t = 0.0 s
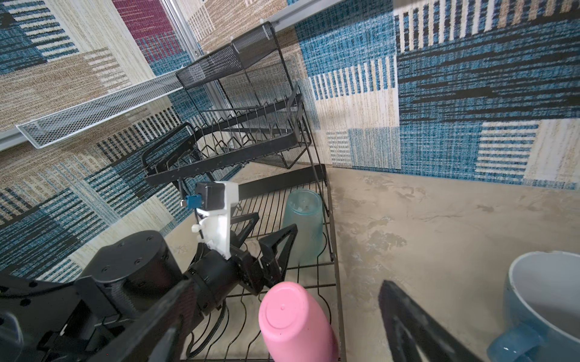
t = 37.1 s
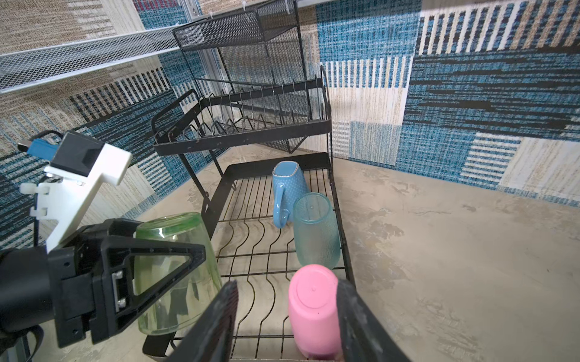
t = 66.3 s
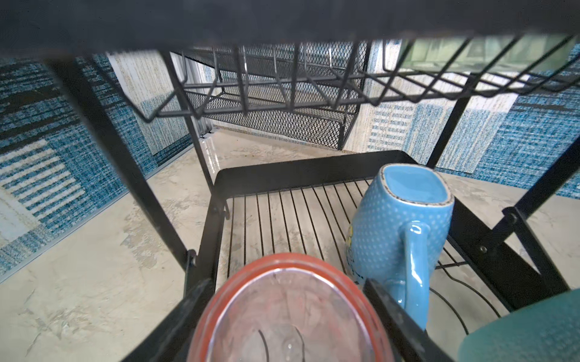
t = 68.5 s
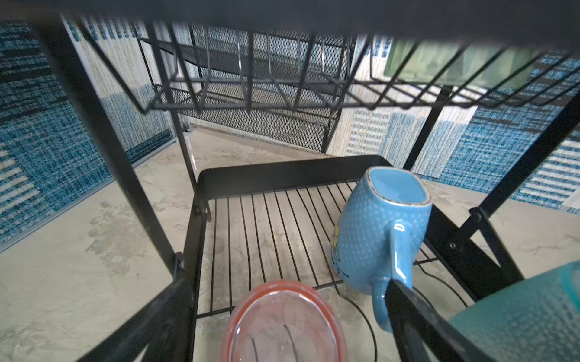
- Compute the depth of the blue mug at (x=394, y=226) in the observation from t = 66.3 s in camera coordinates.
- Approximately 6.3 inches.
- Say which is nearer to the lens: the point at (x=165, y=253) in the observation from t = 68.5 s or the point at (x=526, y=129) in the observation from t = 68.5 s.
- The point at (x=165, y=253) in the observation from t = 68.5 s.
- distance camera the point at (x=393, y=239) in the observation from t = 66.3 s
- Approximately 6.4 inches.
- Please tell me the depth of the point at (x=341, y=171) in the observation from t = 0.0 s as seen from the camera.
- Approximately 23.4 inches.
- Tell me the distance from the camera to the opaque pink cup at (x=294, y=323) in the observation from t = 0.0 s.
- Approximately 8.3 inches.
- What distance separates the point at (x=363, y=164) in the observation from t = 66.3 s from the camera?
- Approximately 12.8 inches.
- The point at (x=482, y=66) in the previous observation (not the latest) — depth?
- Approximately 4.4 inches.
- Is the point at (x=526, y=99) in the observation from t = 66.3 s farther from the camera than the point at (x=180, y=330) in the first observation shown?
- Yes.
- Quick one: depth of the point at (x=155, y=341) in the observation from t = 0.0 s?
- Approximately 2.7 inches.
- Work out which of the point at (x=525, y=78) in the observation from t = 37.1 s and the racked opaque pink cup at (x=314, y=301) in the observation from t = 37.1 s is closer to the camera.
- The racked opaque pink cup at (x=314, y=301) in the observation from t = 37.1 s.
